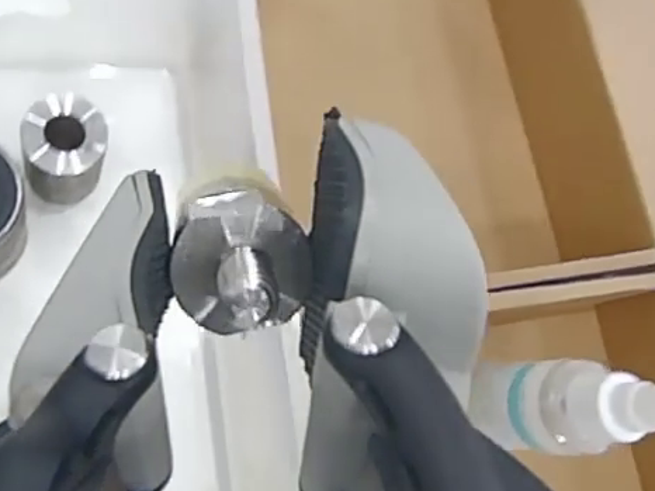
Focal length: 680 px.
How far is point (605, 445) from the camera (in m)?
0.263
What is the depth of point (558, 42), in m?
0.406
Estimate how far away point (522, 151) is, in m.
0.425
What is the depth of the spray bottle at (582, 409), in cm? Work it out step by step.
Real span ≈ 3.9 cm
Endpoints: (582, 360), (582, 456)
Apparent span = 456 - 360 = 96 px
Depth = focal length × real span / apparent span = 680 × 3.9 / 96 = 27.6 cm
